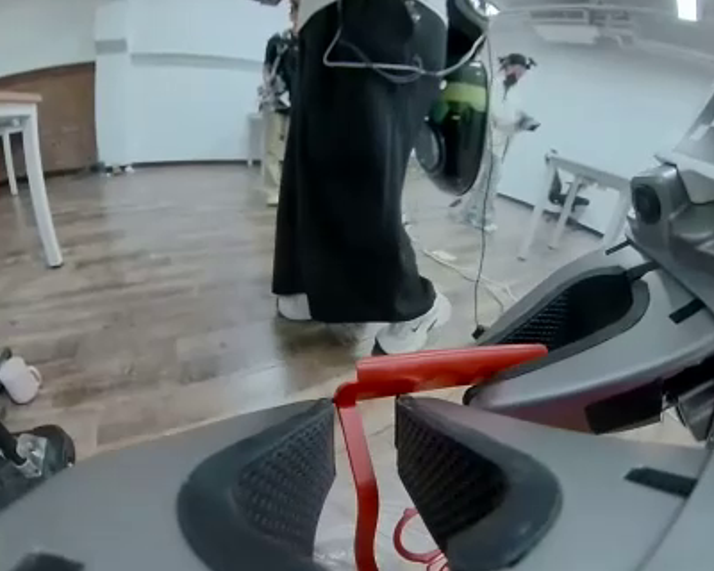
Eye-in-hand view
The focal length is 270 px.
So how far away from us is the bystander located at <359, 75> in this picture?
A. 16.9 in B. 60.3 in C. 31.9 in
A
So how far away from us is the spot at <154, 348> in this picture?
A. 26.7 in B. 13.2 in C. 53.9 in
A
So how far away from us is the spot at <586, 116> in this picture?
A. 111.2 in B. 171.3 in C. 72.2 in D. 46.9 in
A
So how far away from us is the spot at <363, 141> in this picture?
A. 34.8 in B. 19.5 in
B
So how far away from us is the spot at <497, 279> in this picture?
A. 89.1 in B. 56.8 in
B
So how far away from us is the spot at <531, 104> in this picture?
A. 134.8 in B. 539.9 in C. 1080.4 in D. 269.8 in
A
